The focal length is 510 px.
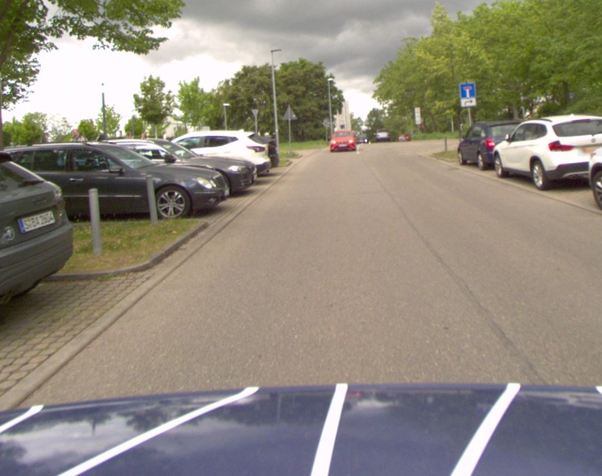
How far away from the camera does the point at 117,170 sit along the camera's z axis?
9.25 metres

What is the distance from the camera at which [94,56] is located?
317 inches

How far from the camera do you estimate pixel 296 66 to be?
62474 mm

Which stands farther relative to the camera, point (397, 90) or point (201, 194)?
point (397, 90)

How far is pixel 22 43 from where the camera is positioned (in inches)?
306

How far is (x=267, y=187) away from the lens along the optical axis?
1488cm

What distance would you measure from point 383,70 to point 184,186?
62.8 metres

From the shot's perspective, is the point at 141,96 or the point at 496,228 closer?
the point at 496,228

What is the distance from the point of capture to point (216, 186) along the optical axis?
971 cm

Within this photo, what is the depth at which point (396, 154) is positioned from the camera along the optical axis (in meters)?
27.5

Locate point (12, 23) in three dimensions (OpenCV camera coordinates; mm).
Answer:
(-4013, -2984, 6985)

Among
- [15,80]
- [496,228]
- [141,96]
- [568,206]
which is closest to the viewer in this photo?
[496,228]

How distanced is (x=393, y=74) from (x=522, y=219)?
6158 centimetres

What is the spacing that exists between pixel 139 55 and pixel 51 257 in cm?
439

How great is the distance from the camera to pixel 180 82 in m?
40.8

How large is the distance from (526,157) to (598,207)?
3.30m

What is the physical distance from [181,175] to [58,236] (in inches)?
190

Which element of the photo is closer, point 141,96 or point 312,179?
point 312,179

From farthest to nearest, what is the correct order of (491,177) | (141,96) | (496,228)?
(141,96)
(491,177)
(496,228)

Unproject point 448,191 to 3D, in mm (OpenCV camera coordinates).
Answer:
(3623, -1122, 12203)

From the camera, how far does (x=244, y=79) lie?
2243 inches

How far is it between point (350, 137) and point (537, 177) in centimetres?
2409

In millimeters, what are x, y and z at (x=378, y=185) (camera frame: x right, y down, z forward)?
(2188, -1469, 14049)
